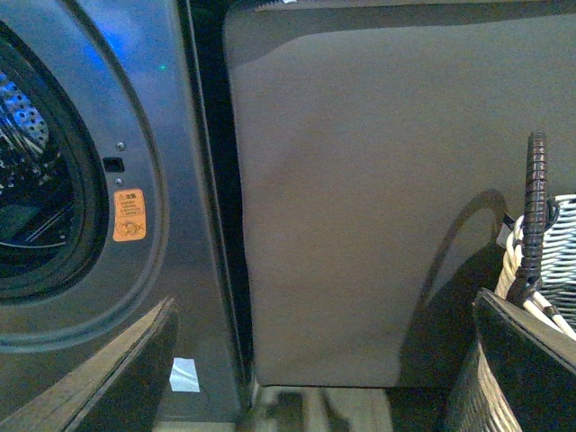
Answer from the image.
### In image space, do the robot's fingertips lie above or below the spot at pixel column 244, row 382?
Above.

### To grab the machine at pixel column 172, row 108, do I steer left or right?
left

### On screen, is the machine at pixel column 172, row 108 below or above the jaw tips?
Above.

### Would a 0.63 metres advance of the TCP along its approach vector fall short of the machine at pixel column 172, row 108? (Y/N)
N.

